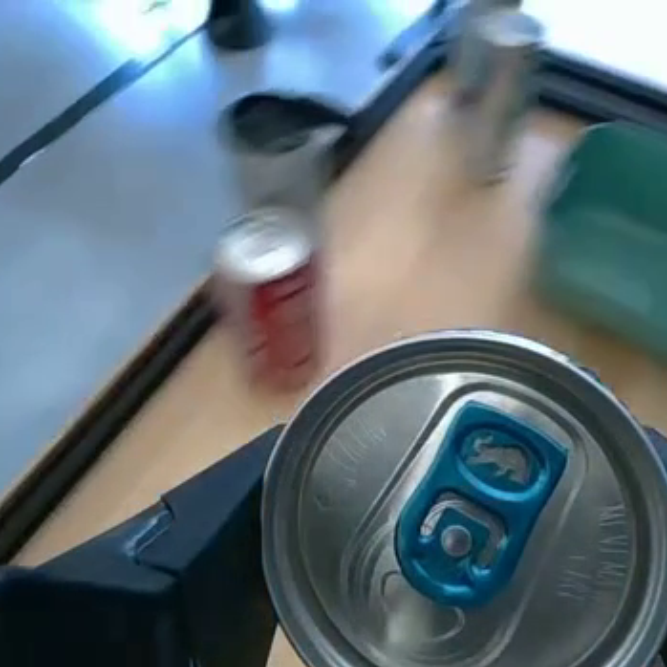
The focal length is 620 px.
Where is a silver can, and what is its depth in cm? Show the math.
Location: (509, 35)
Opposite edges: (474, 93), (533, 100)
Span in the image = sqrt((533 - 474)^2 + (100 - 93)^2) = 59 px
Real span ≈ 4.7 cm
Depth = focal length * real span / span in the image = 620 * 4.7 / 59 = 49.4 cm
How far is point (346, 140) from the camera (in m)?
0.558
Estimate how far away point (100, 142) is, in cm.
180.6
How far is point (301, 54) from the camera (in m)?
2.068
